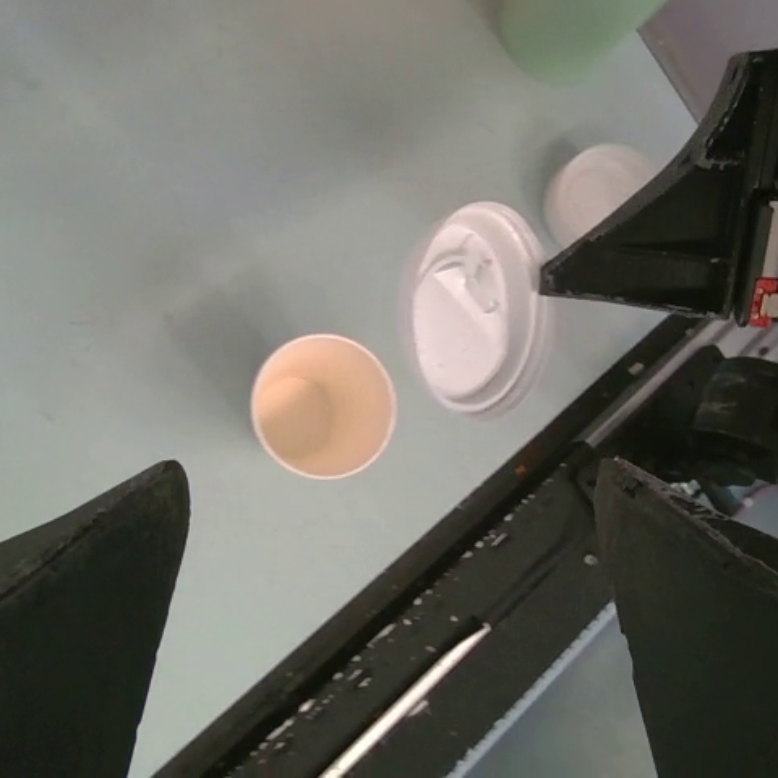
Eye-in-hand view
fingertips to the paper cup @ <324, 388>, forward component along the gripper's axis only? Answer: About 255 mm
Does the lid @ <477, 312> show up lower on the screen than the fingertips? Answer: No
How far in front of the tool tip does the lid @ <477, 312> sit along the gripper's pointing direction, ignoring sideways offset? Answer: About 141 mm
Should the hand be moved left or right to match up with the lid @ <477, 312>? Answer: Right
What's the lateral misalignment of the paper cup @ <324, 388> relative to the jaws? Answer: Left 52 mm
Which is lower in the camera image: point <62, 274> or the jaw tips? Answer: The jaw tips
